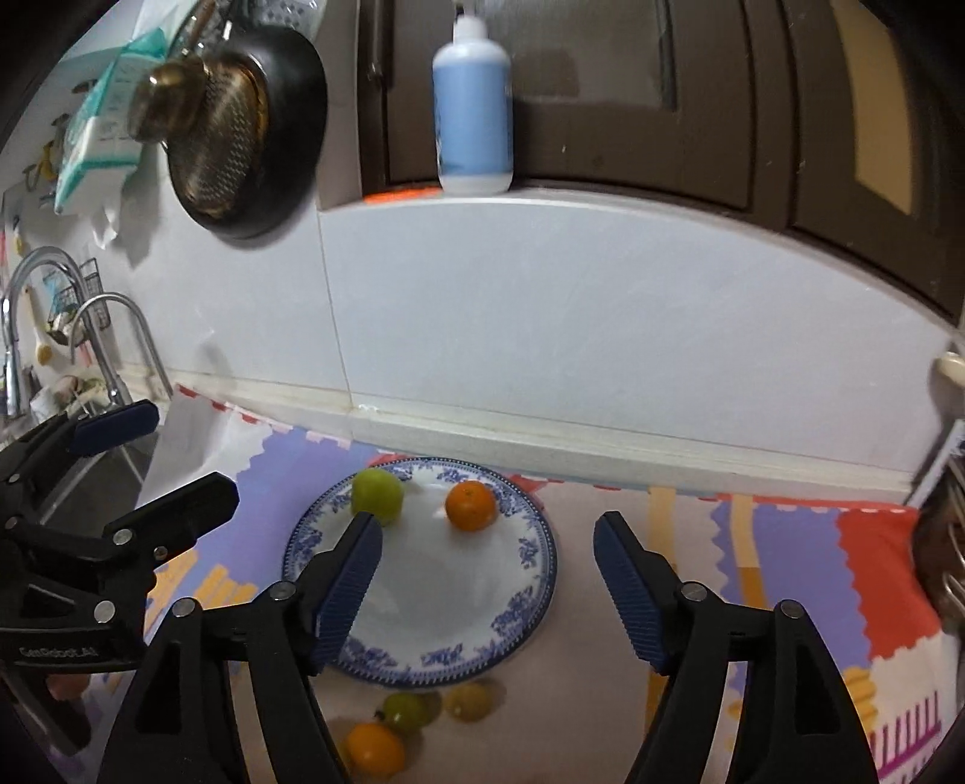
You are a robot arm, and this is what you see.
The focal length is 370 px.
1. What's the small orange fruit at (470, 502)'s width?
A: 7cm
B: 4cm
B
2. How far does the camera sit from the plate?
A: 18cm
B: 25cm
B
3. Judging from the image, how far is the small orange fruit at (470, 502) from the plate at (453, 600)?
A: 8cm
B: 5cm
A
